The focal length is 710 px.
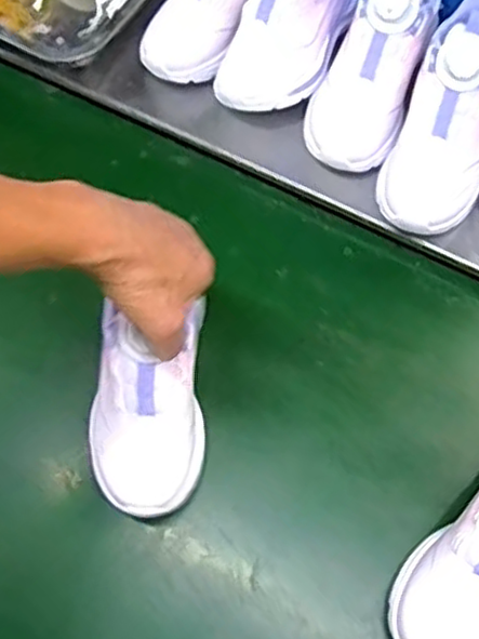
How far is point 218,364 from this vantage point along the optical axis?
2.012ft

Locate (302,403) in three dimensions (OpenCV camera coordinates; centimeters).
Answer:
(5.5, 7.3, 61.0)

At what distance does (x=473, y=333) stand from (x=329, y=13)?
32.2 centimetres

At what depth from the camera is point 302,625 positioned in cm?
53.4

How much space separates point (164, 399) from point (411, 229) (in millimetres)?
254

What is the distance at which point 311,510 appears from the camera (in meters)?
0.574

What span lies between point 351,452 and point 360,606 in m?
0.121

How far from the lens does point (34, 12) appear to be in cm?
76.3

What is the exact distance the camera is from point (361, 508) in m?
0.570

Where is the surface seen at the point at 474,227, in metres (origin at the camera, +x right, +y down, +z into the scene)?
(0.214, -0.083, 0.633)

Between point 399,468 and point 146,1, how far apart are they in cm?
50.9

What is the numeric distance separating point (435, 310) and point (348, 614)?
269 mm

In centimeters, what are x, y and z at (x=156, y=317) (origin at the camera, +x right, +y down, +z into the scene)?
(-5.1, -0.1, 44.6)

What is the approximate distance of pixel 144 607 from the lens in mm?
542

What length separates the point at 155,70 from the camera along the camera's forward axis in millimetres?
686

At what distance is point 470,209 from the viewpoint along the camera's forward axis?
0.629 metres

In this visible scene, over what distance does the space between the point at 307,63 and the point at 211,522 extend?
1.358 feet

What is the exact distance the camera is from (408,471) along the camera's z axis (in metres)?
0.580
